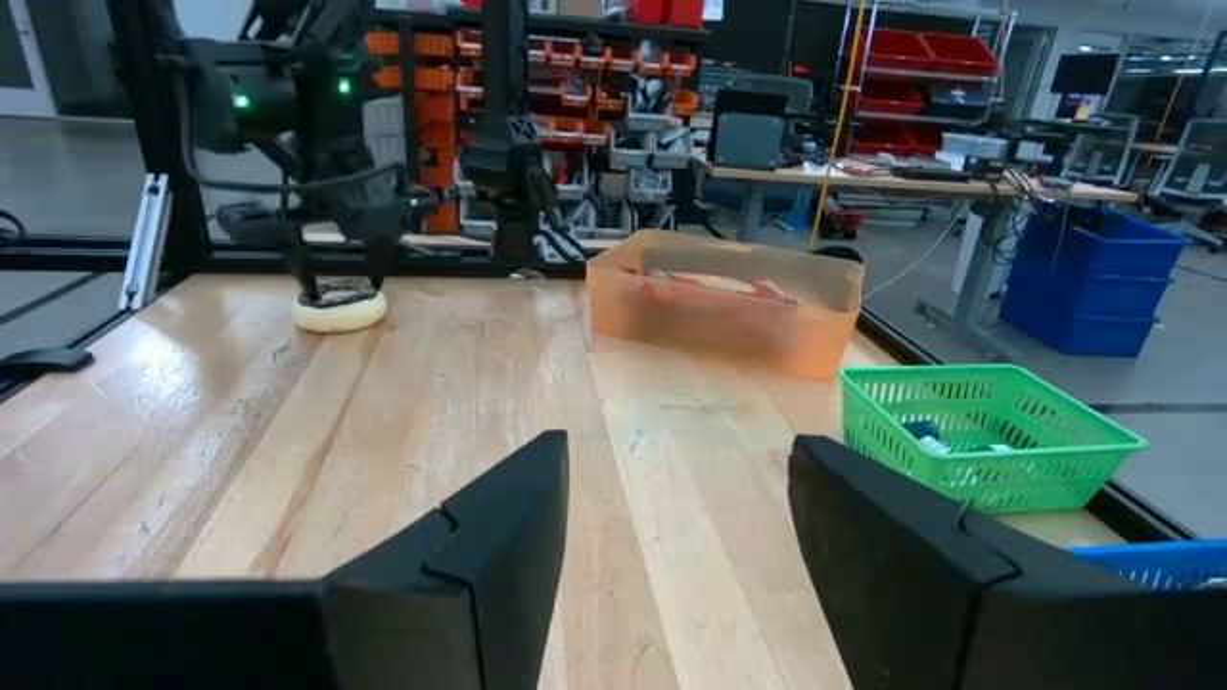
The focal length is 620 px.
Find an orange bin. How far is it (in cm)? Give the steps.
Location: (781, 334)
Endpoints: (586, 274), (854, 324)
Size in the image = sqrt((854 - 586)^2 + (324 - 274)^2) = 273 px
True size: about 24.9 cm
Depth = focal length * true size / size in the image = 620 * 24.9 / 273 = 56.5 cm
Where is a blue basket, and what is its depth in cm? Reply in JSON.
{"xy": [1109, 242], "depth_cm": 253.7}
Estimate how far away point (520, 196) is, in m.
0.717
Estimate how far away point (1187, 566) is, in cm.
28.6
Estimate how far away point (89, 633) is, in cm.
3.5
